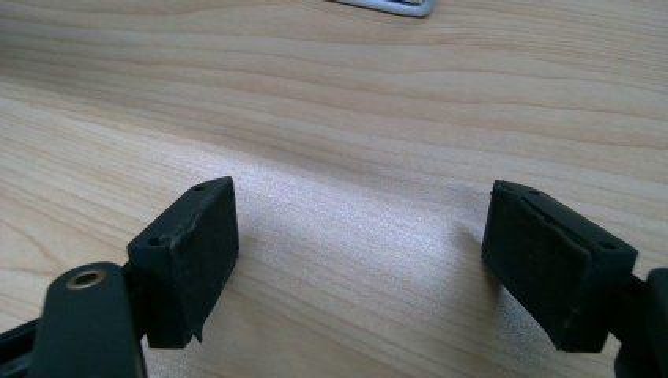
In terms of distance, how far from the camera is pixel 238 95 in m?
0.132

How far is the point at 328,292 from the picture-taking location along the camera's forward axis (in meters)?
0.099

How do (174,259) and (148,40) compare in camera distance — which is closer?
(174,259)

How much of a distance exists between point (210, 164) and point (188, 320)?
63 millimetres

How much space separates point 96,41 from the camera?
14.6cm

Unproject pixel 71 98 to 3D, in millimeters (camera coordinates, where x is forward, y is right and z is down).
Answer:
(131, -101, -35)

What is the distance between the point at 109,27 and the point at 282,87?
3.40 inches

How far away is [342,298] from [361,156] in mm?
48

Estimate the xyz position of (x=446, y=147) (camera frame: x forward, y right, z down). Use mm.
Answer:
(122, 40, -15)

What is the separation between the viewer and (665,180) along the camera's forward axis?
0.382ft

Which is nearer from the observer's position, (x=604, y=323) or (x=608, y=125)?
(x=604, y=323)

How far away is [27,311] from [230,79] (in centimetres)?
9.9

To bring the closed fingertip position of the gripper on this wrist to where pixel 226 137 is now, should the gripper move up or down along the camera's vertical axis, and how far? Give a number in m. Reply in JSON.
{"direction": "up", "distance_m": 0.025}

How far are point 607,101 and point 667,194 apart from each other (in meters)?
0.041

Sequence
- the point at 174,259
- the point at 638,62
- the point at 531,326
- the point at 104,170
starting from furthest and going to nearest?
the point at 638,62 → the point at 104,170 → the point at 531,326 → the point at 174,259

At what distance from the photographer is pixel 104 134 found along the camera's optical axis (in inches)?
4.86

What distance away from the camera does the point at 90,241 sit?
0.105 m

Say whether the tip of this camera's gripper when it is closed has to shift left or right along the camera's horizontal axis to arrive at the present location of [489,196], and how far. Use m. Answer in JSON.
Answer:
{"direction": "right", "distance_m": 0.043}

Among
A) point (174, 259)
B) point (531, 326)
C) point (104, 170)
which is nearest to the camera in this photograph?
point (174, 259)

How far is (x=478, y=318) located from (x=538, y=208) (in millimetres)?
39

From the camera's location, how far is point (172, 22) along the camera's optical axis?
0.151 meters

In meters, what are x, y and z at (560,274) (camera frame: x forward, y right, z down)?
(0.066, 0.044, 0.017)

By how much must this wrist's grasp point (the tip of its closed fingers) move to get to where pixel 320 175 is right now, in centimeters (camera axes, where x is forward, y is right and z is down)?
(0.4, -1.3, -1.1)

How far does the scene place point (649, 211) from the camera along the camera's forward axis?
0.364 ft

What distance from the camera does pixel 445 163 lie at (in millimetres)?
119

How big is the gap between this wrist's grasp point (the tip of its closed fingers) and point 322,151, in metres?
0.025

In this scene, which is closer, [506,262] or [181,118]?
[506,262]
